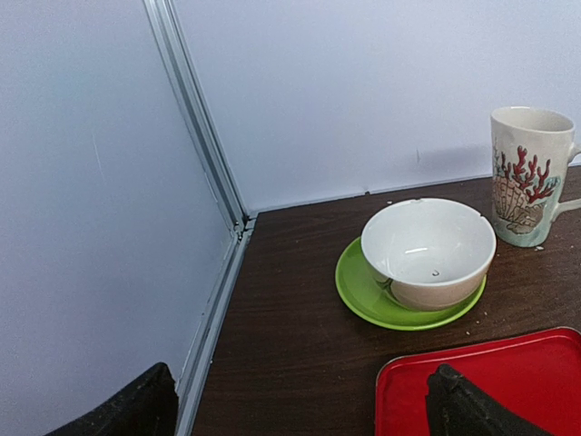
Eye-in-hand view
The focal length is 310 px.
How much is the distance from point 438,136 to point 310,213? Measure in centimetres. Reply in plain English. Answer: The real-world distance between point 438,136 and point 310,213 is approximately 23.3 cm.
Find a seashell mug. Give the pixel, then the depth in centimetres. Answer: 531,177, 23.0 cm
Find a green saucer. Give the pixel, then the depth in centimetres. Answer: 359,291, 28.9 cm
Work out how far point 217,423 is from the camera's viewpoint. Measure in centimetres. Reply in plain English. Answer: The z-distance from the camera to point 217,423 is 21.2 cm.
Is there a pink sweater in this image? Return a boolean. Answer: False
